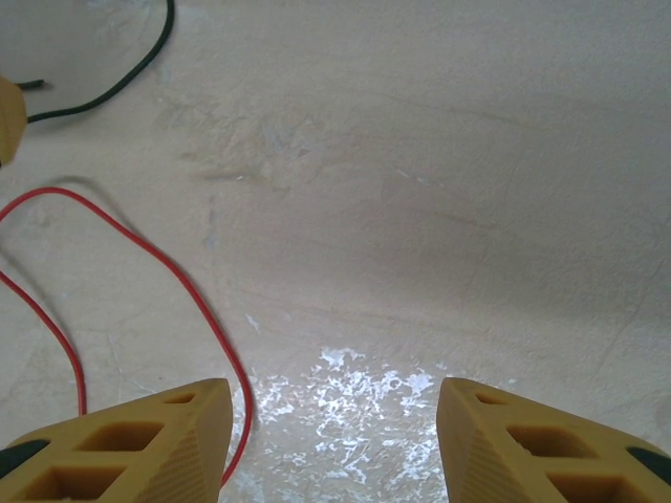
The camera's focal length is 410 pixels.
What distance is the spot at (437,330) from the camera at? [cm] No need to be exact.
=> 18
distance camera the spot at (80,363)
[cm] No need to be exact.
=> 22
If I drew a straight line from the spot at (550,350) to the spot at (80,363), how long would it be? [cm] No need to be exact.
=> 23
Tell which is farther away: the spot at (275,423) or the spot at (181,420).
=> spot at (275,423)
Estimate the extra distance from the camera to the spot at (550,350) compared with the spot at (210,436). [cm] No need to be exact.
=> 9
Distance of the spot at (470,474) relative to the spot at (437,330)? [cm] No need to be exact.
=> 10
